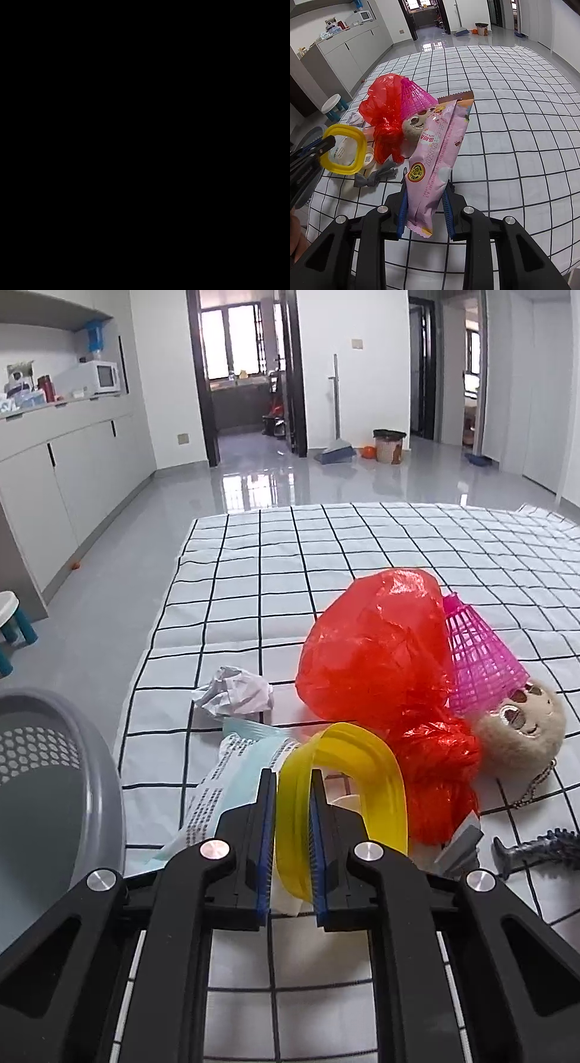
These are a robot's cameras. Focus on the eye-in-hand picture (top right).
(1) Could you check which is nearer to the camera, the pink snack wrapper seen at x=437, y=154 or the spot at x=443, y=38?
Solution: The pink snack wrapper seen at x=437, y=154.
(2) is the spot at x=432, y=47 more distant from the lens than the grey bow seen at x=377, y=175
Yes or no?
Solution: Yes.
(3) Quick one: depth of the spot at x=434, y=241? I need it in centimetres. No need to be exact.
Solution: 13 centimetres.
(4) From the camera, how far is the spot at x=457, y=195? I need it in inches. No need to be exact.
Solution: 4 inches.
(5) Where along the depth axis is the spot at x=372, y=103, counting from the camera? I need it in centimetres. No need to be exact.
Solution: 20 centimetres.
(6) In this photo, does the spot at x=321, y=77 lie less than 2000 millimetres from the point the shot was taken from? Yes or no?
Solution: Yes.
